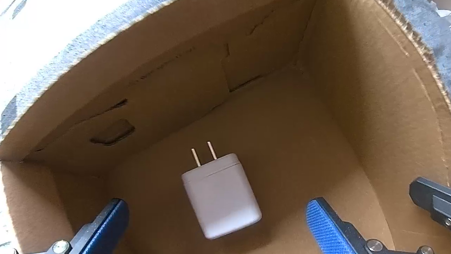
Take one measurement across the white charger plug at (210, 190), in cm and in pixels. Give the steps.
True size ≈ 4.1 cm
Endpoints: (189, 199), (246, 176)
Size in the image = √((246 - 189)² + (199 - 176)²) = 61 px
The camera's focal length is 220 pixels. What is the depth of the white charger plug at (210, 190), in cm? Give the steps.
Depth = focal length · true size / size in the image = 220 · 4.1 / 61 = 14.8 cm
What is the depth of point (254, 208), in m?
0.137
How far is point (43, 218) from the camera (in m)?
0.088
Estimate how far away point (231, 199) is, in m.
0.139
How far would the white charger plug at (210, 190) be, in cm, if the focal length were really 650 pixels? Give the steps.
Depth = focal length · true size / size in the image = 650 · 4.1 / 61 = 43.7 cm
